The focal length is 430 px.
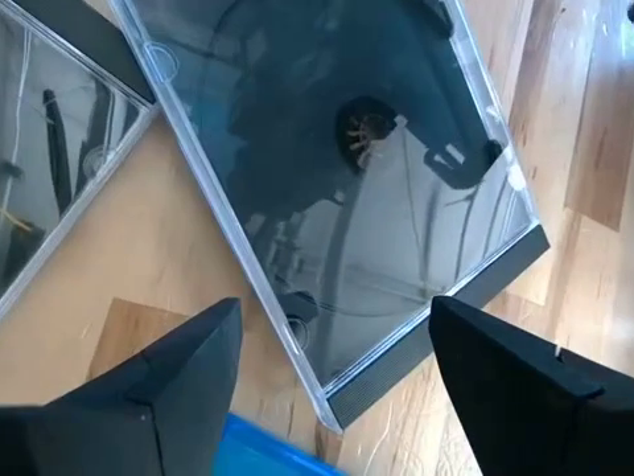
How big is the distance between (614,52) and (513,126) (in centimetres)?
9.0

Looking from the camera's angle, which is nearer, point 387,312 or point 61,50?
point 61,50

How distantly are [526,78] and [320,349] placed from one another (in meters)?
0.153

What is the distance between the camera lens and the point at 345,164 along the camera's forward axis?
152mm

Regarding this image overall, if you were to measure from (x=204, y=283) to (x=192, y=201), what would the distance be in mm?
25

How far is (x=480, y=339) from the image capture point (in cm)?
8.3

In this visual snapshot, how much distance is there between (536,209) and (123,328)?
0.175 metres

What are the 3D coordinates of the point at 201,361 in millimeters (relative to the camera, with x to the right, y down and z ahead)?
(-21, 22, 75)

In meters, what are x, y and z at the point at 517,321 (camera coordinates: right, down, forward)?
(0.086, 0.036, 0.186)

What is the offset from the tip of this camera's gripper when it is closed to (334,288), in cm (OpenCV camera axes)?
(0.0, -0.1, 3.9)

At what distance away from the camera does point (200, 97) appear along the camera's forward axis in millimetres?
131

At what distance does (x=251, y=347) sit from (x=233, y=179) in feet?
0.176

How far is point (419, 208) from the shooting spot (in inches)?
6.50

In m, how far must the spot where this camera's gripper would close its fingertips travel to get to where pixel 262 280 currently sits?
0.037

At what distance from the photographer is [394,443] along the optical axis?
157 millimetres

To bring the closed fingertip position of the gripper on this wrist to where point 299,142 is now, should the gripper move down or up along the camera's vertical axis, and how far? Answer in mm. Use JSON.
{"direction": "up", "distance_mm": 51}

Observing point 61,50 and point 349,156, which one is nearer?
point 61,50

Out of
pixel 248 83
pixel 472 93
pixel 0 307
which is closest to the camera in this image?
pixel 0 307

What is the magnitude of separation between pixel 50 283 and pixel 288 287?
2.72 inches

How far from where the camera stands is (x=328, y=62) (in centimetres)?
14.7

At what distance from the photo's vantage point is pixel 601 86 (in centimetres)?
22.0

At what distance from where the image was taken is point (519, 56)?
0.195 meters

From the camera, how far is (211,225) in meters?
0.132

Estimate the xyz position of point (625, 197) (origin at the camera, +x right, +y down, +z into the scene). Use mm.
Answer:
(158, -21, 224)

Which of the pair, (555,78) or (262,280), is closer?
(262,280)

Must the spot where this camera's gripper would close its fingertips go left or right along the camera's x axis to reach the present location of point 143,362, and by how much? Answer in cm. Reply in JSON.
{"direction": "left", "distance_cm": 3.5}

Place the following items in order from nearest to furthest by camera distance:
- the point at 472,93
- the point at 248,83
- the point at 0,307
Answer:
the point at 0,307 < the point at 248,83 < the point at 472,93
